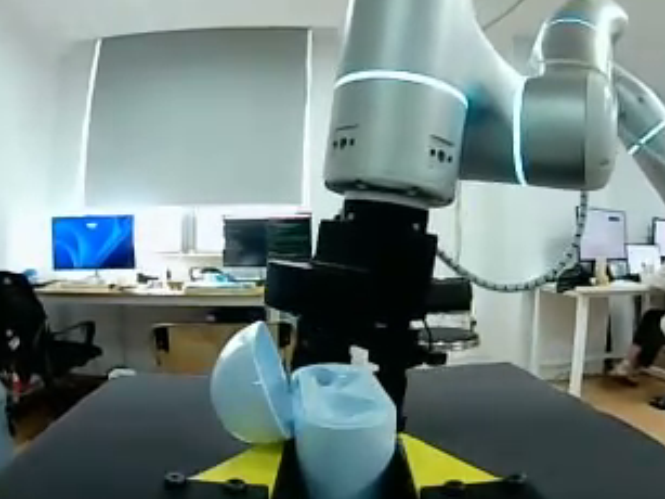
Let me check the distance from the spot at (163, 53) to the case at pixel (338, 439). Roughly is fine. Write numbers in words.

Eleven feet.

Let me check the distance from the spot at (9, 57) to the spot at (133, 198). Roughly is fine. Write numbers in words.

Four feet.

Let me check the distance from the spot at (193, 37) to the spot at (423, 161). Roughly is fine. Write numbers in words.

Ten feet.

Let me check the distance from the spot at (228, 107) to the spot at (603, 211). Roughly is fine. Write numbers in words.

Nine feet.

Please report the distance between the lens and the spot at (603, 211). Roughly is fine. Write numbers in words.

Nine feet.

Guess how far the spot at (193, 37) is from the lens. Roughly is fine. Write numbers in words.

Nine feet.

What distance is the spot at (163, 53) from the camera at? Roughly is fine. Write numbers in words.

Nine feet.

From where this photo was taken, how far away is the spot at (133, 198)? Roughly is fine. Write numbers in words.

Nine feet.

